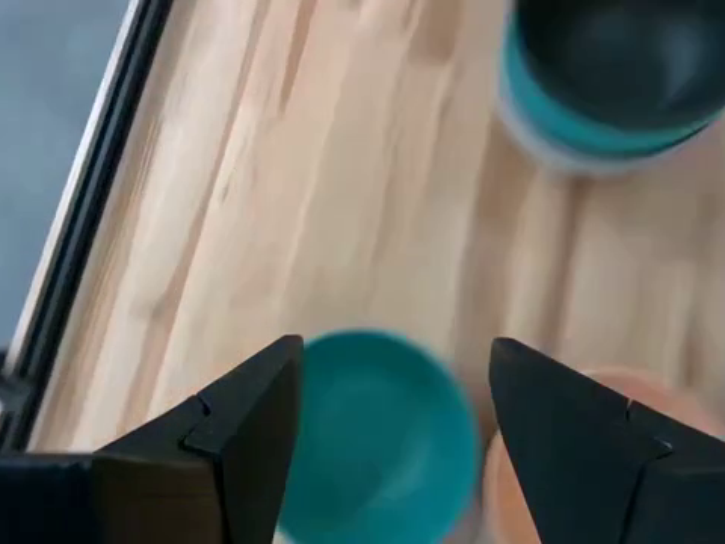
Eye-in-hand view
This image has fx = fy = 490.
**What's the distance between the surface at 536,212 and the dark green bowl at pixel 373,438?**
~0.224 m

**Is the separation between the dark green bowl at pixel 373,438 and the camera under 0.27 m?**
no

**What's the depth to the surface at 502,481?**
~0.338 m

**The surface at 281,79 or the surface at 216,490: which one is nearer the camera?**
the surface at 216,490

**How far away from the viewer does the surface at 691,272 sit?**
~0.382 m

